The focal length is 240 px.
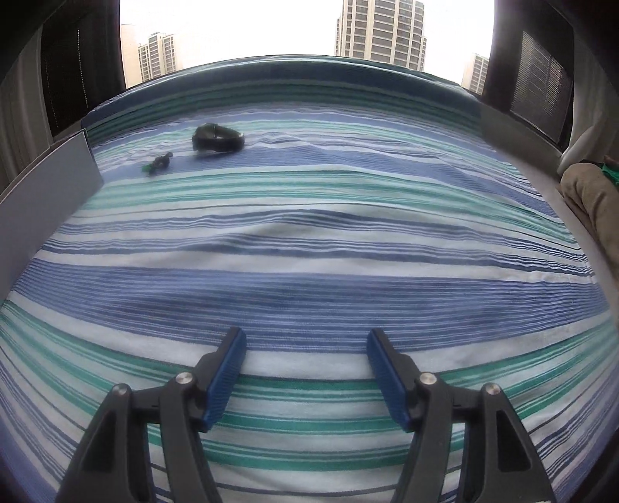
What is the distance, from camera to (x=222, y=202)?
0.193 metres

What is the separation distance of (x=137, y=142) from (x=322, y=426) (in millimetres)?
553

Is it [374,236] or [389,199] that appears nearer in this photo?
[374,236]

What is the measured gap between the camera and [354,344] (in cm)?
11.7

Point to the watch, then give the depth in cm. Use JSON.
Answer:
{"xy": [217, 137], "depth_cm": 25.9}

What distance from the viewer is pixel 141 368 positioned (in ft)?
0.328

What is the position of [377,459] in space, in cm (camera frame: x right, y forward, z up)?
(3.2, 7.8, -8.8)

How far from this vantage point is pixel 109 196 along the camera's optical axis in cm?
21.5

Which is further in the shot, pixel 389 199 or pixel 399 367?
pixel 389 199

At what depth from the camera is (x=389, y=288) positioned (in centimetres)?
14.0

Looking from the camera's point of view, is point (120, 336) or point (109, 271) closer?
point (120, 336)

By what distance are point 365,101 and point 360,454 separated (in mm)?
613

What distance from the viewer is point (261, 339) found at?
118 millimetres

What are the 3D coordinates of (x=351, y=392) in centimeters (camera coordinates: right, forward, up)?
(2.1, 10.1, -6.0)

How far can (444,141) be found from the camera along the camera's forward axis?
35.7 cm

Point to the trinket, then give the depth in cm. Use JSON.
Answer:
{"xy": [158, 162], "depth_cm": 24.3}

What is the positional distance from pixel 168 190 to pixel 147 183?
0.052m

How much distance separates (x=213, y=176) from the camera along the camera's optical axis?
0.226 m

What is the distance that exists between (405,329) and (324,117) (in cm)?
40.3
